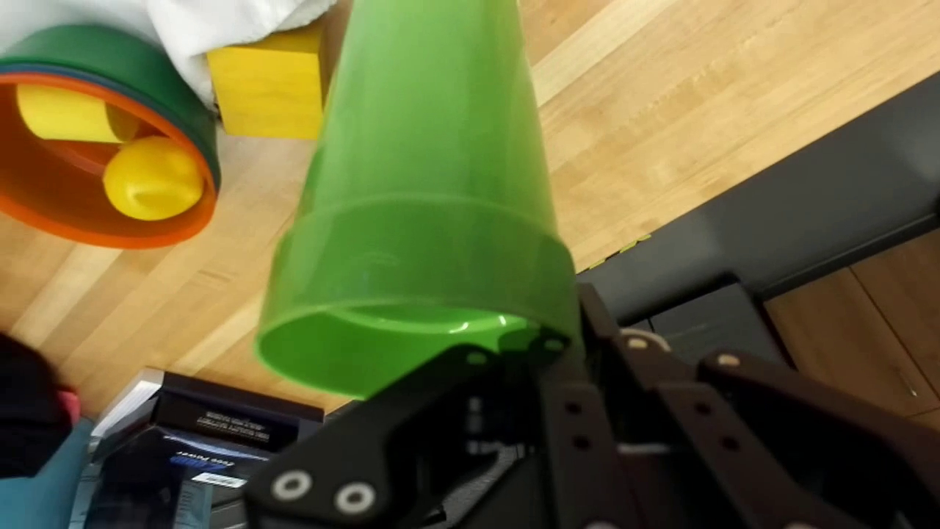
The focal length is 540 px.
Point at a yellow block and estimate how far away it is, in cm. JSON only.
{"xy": [268, 92], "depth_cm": 26.7}
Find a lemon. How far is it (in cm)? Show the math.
Pixel: (153, 178)
Endpoints: (133, 140), (171, 217)
Size in pixels = sqrt((171 - 133)^2 + (217 - 140)^2) = 86 px
True size ≈ 4.5 cm
Depth = focal length * true size / size in pixels = 540 * 4.5 / 86 = 28.3 cm
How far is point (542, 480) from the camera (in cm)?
8.2
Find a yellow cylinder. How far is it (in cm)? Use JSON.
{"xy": [70, 114], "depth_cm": 25.2}
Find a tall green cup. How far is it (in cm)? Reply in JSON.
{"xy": [426, 184], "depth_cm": 12.5}
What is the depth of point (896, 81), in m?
0.366
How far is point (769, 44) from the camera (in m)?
0.335
